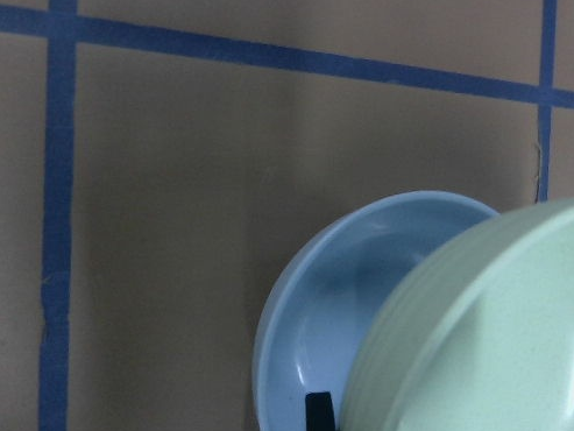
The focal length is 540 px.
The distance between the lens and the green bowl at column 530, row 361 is 15 cm.
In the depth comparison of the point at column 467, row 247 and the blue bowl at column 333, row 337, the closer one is the point at column 467, row 247.
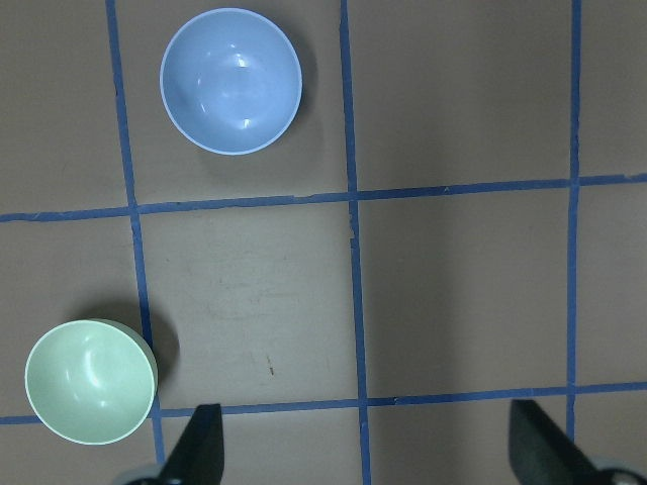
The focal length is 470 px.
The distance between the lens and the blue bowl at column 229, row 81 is 49 cm.
